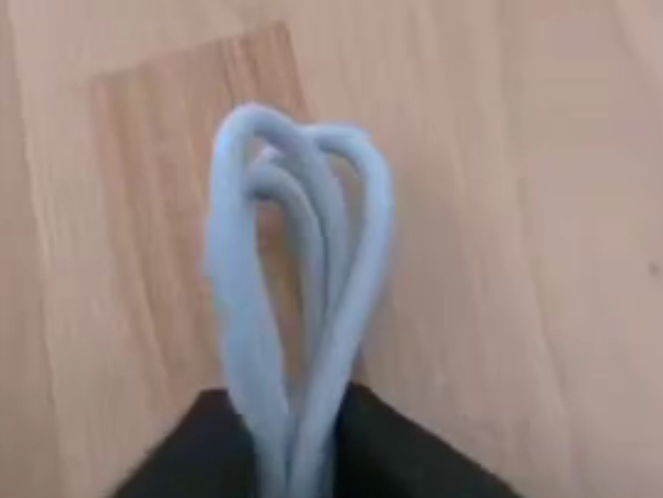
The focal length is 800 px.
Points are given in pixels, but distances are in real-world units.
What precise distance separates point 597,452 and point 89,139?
7.6 cm

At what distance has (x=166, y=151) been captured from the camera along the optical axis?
0.358ft

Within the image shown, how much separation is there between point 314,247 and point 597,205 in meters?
0.03

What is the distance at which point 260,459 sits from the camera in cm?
9.2

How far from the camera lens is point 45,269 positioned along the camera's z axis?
0.11m

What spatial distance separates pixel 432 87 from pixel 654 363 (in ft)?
0.14

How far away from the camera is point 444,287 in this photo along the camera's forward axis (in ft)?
0.33

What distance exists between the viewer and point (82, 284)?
0.343 feet

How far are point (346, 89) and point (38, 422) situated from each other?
0.06 m

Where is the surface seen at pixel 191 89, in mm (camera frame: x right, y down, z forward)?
(-20, -22, 111)

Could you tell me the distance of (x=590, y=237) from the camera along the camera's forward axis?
10.1cm

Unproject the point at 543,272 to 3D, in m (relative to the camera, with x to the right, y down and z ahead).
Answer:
(0.025, 0.003, 0.100)

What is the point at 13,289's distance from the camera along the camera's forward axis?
0.347 ft

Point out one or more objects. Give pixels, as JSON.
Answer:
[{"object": "white USB-C cable", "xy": [294, 267]}]

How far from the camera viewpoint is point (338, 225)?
0.10 meters
